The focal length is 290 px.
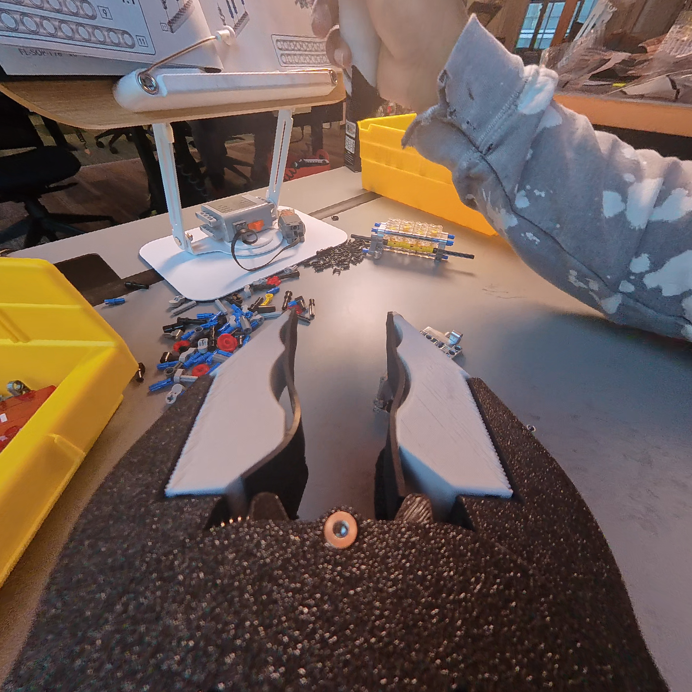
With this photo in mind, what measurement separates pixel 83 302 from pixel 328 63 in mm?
328

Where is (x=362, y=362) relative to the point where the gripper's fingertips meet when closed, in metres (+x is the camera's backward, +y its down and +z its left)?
(-0.091, 0.028, -0.014)

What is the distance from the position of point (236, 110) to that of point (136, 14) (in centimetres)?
8.4

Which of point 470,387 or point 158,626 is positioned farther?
point 470,387

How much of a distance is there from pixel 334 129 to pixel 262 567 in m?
3.589

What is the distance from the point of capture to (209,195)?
5.232 ft

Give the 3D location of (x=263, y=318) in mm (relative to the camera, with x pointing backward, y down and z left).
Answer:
(-272, -26, 77)

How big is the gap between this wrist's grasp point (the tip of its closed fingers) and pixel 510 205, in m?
0.186

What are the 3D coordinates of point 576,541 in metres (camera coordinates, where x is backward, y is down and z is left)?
(-0.054, 0.037, -0.043)

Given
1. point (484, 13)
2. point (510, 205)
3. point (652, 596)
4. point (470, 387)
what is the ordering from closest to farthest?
point (470, 387) < point (652, 596) < point (510, 205) < point (484, 13)

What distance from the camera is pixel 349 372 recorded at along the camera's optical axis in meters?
0.235

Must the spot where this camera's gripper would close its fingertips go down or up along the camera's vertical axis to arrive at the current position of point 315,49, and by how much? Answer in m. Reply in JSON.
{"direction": "up", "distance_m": 0.279}

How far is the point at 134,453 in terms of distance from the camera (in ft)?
0.227

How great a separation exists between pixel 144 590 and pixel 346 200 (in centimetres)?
54.4

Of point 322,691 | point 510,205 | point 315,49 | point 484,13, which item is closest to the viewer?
point 322,691

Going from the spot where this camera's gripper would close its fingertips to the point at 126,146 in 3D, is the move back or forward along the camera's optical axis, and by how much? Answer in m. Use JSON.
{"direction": "forward", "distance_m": 3.094}

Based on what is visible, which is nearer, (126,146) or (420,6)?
(420,6)

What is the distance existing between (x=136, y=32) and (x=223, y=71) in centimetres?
6.8

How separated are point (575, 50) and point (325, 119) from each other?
69.90 inches

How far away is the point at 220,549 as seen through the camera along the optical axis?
4.9 cm

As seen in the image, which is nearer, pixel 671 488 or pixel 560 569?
pixel 560 569

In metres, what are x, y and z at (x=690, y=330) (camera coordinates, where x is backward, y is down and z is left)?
(-0.236, -0.013, -0.280)

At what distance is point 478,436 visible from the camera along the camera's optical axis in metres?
0.075

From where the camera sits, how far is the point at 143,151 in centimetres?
151.5

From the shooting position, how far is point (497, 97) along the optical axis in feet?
0.645

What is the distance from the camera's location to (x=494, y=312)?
29.6 centimetres

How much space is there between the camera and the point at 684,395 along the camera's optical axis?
22.7 cm
